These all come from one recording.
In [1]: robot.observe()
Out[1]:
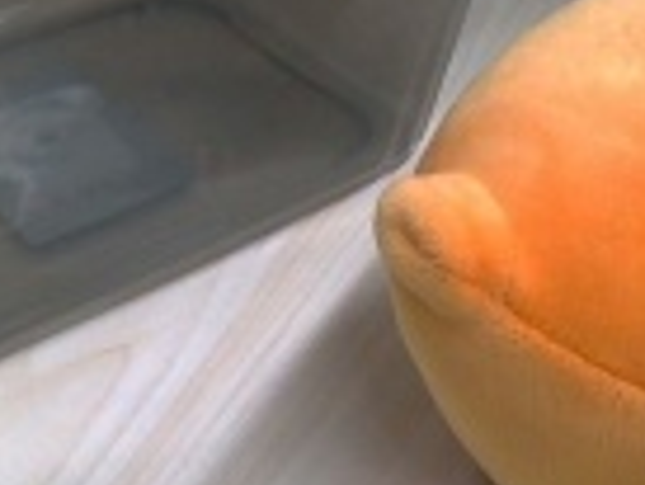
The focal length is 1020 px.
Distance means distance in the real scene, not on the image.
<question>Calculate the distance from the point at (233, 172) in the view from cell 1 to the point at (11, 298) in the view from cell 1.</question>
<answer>5.9 centimeters</answer>
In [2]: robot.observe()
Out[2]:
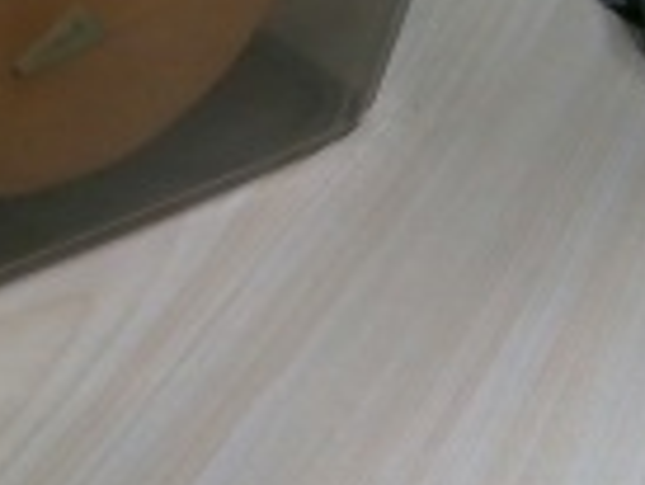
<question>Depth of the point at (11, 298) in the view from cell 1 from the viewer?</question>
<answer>21.8 centimeters</answer>
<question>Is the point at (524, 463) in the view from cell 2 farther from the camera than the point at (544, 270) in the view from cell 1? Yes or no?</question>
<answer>Yes</answer>
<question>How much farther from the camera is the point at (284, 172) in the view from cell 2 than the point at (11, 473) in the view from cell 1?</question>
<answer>8.1 centimeters</answer>
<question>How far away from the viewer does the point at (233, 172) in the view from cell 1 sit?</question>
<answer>24.2 centimeters</answer>
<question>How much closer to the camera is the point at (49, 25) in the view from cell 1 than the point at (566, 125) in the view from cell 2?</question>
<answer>15.1 centimeters</answer>
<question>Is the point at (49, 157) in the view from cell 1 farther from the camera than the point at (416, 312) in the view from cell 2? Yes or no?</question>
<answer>No</answer>
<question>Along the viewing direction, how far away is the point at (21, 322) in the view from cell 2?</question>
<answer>22.4 centimeters</answer>
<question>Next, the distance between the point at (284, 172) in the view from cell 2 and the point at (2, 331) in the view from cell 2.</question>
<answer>9.5 centimeters</answer>
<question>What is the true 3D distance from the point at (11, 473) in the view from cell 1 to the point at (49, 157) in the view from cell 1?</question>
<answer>6.5 centimeters</answer>
